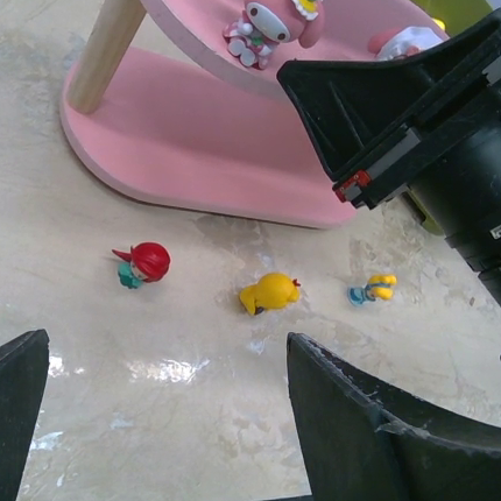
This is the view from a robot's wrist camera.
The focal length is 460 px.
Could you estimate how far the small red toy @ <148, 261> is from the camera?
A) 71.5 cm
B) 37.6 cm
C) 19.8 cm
B)

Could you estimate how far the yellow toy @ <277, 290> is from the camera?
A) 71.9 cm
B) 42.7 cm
B)

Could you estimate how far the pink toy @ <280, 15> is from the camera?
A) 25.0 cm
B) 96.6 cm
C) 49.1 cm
A)

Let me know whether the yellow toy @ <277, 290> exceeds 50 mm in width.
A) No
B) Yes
A)

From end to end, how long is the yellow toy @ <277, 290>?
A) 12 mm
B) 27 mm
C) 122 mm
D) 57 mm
D)

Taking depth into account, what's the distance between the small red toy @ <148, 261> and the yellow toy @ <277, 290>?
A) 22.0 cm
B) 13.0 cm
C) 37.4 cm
B)

